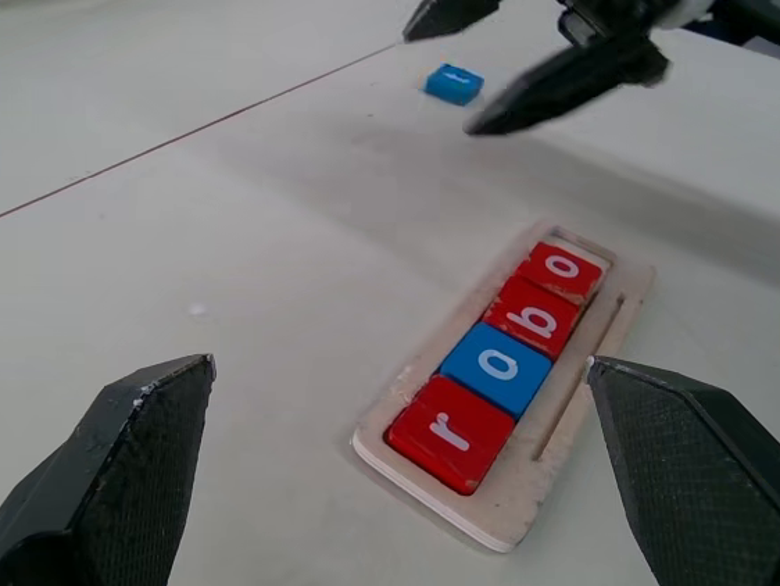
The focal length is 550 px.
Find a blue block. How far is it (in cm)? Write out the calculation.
Position in the image: (455, 84)
Edges: (427, 75), (478, 94)
Size in pixels = sqrt((478 - 427)^2 + (94 - 75)^2) = 54 px
Actual size: about 3.5 cm
Depth = focal length * actual size / size in pixels = 550 * 3.5 / 54 = 35.6 cm
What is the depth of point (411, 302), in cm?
22.6
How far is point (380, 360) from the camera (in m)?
0.204
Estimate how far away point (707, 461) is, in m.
0.068
